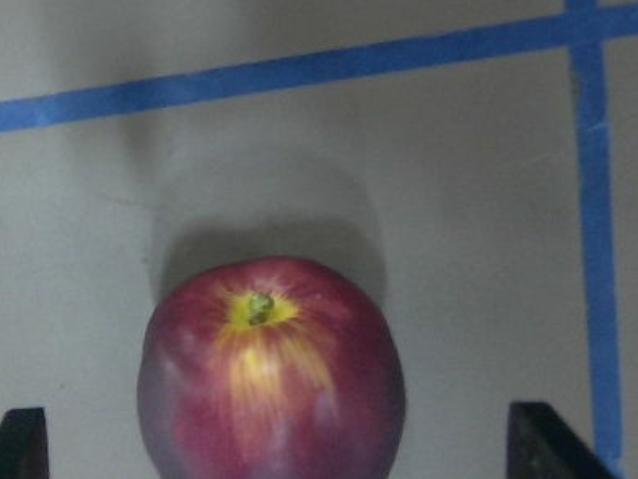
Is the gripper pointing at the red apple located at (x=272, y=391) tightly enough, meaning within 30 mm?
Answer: Yes.
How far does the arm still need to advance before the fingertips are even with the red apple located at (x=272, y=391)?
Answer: 4.1 cm.
